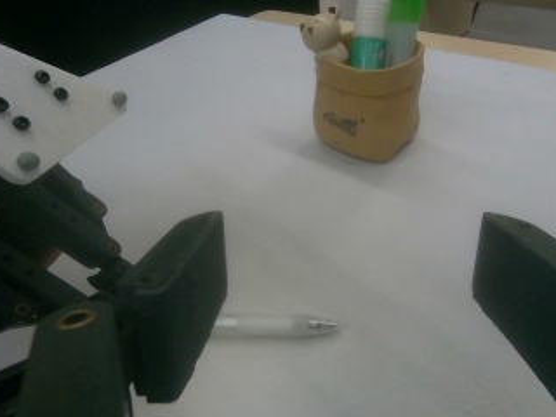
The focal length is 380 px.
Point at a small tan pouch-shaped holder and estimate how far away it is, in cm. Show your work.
Position in the image: (365, 99)
Opposite edges: (315, 101), (417, 101)
Span in the image = 417 - 315 = 102 px
Real span ≈ 7.7 cm
Distance = focal length * real span / span in the image = 380 * 7.7 / 102 = 28.7 cm
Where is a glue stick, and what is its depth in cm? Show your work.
Position in the image: (374, 25)
Opposite edges: (354, 32), (387, 36)
Span in the image = sqrt((387 - 354)^2 + (36 - 32)^2) = 33 px
Real span ≈ 2.4 cm
Distance = focal length * real span / span in the image = 380 * 2.4 / 33 = 27.6 cm
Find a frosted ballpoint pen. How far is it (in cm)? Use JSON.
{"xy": [235, 325], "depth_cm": 20.6}
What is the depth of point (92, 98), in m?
0.141
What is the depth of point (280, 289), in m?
0.224
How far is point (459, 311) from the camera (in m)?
0.202
